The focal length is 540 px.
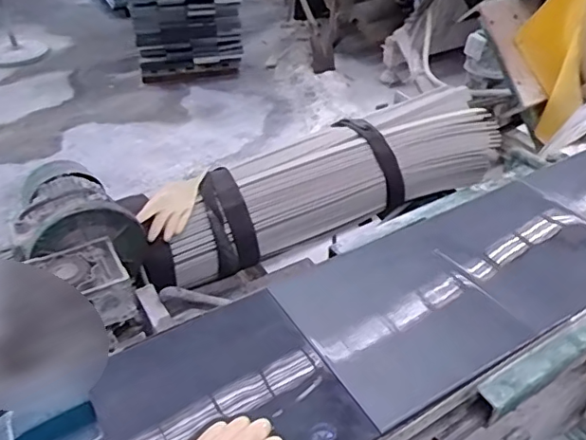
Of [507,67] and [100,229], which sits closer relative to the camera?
[100,229]

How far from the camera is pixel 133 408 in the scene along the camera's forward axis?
28.41 inches

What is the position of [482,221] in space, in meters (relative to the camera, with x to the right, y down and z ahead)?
(0.345, 0.003, 0.988)

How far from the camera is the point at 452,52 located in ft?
8.757

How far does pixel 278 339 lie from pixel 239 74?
6.300ft

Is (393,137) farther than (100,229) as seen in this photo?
Yes

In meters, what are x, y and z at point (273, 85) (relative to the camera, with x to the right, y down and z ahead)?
(-0.090, -0.620, 2.502)

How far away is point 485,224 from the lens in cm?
98.1

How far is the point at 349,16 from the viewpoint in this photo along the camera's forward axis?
2.692m

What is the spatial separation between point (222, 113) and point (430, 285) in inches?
63.39

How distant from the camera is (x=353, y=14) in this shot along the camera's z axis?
8.795ft

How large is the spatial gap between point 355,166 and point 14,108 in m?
1.458

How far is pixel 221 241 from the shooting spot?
108.7 centimetres

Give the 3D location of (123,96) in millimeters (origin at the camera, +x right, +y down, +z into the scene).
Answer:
(-695, -508, 2224)

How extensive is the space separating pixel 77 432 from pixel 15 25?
1.874 metres

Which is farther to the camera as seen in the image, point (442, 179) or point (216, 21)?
point (216, 21)

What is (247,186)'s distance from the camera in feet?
3.773

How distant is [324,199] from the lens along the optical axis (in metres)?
1.156

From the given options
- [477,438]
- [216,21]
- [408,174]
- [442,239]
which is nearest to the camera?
[477,438]

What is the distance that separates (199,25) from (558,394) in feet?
6.364

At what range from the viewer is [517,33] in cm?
134.5

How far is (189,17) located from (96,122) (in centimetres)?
57.5

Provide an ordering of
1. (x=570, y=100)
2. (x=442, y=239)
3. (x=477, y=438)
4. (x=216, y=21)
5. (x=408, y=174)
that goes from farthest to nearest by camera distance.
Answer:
(x=216, y=21), (x=570, y=100), (x=408, y=174), (x=442, y=239), (x=477, y=438)
